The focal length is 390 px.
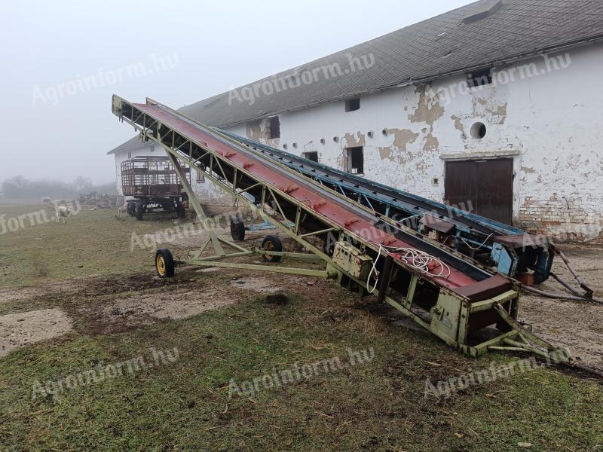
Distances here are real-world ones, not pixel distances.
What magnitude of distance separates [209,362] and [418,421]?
211cm

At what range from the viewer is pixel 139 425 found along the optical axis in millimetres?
3014

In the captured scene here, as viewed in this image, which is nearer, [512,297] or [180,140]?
[512,297]

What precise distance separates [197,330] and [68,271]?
5250mm

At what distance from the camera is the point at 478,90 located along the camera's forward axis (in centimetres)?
1155

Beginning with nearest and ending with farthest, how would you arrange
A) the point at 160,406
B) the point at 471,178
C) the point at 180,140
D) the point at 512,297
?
the point at 160,406
the point at 512,297
the point at 180,140
the point at 471,178

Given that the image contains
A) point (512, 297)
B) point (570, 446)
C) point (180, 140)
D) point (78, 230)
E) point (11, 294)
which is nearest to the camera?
point (570, 446)

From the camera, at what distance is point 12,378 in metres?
3.77

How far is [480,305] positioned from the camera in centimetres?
380

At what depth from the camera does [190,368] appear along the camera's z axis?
12.8 feet

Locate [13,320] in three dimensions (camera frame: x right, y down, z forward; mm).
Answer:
(-3941, 1297, 5340)

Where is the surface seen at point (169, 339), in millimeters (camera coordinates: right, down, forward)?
(-1565, 1350, 4637)

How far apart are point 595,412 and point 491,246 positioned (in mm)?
3237

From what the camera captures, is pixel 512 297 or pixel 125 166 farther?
pixel 125 166

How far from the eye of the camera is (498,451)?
265cm

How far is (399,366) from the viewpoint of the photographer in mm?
3854

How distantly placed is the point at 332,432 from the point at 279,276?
489cm

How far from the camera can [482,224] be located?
6680 mm

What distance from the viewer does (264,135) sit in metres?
20.5

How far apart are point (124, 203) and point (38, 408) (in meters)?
22.4

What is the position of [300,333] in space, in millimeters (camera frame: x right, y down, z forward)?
(-14, 1306, 4738)

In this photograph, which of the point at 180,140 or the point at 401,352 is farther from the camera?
the point at 180,140

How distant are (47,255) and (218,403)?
918 centimetres
